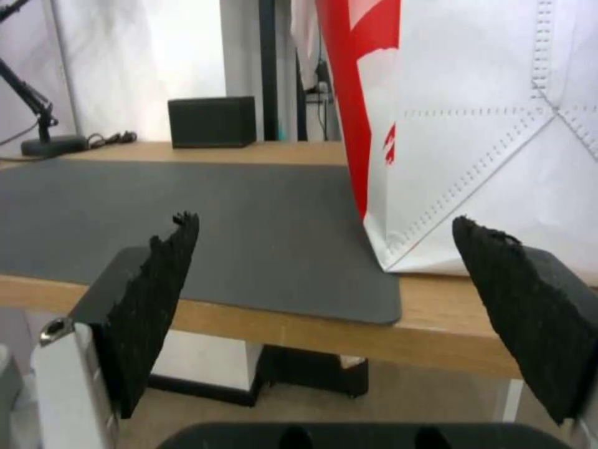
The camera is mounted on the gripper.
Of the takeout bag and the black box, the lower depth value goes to the takeout bag.
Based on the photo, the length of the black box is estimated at 22 cm.
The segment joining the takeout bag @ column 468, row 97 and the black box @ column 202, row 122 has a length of 70 cm.
